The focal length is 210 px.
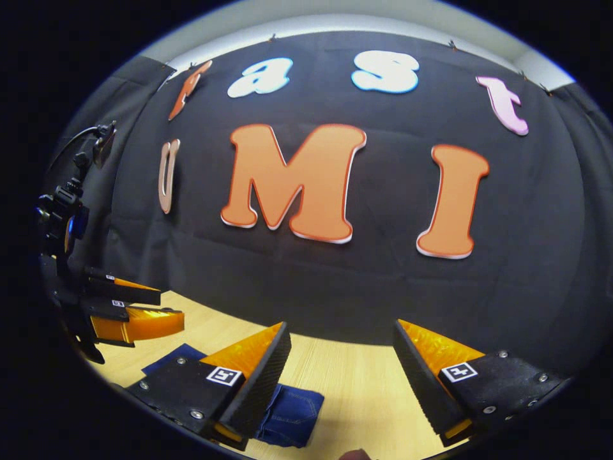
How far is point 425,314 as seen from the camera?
48.5 cm

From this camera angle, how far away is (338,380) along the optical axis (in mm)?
391

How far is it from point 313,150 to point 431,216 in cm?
33.9

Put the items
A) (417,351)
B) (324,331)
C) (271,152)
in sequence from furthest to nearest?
(324,331)
(271,152)
(417,351)

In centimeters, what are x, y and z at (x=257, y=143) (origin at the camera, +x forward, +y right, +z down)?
(49.7, -13.9, -26.2)

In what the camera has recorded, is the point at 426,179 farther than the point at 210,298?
No

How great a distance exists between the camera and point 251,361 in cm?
8.6

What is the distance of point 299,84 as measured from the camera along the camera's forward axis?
1.534 feet

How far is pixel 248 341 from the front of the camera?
11.0 centimetres

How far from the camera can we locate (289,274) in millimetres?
546

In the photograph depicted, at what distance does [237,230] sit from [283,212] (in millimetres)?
156

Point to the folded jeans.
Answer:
(292, 415)

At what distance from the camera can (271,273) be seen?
1.834ft

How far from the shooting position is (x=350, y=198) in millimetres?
458

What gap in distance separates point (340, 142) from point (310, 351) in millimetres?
671

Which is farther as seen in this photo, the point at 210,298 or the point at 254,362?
the point at 210,298

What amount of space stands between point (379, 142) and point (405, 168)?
0.320ft

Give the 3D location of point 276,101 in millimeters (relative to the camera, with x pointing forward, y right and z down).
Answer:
(485, -103, -425)
